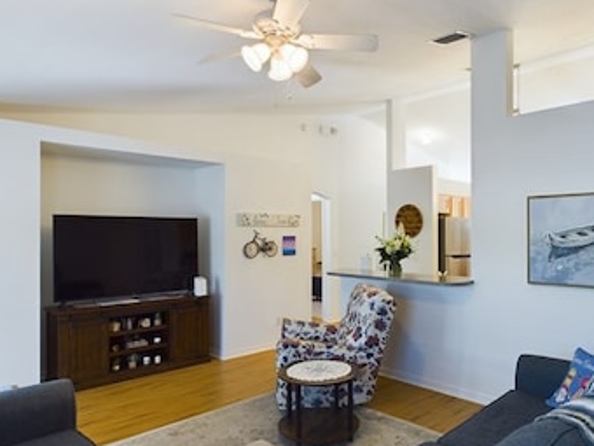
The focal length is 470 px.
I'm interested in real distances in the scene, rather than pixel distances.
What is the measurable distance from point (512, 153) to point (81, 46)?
126 inches

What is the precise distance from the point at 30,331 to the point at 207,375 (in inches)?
63.3

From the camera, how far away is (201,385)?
181 inches

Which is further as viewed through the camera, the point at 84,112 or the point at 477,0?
the point at 84,112

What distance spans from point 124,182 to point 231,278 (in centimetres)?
160

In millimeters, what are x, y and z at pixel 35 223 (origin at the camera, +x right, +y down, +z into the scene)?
(-2191, -6, 4334)

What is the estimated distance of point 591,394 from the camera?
4.67 ft

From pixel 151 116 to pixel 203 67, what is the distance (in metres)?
1.96

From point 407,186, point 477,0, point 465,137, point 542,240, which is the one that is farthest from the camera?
point 465,137

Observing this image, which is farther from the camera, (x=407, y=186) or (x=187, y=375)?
(x=407, y=186)

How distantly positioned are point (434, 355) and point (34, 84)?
404cm

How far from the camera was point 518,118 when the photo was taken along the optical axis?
359 centimetres

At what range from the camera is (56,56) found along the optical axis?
3.31 meters

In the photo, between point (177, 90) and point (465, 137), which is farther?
point (465, 137)

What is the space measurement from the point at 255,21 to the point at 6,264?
10.1 feet

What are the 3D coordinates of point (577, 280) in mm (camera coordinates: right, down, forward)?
(2073, 423, 3224)

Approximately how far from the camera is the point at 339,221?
25.0 ft

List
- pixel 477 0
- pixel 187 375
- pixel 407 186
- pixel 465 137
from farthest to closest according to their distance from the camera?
pixel 465 137, pixel 407 186, pixel 187 375, pixel 477 0

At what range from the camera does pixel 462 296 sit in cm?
401

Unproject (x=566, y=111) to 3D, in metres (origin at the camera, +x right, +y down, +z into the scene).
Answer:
(2.05, -0.85, 3.30)

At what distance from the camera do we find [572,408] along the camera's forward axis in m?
1.31

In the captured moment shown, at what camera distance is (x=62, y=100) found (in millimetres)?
4579

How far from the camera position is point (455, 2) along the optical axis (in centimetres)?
292
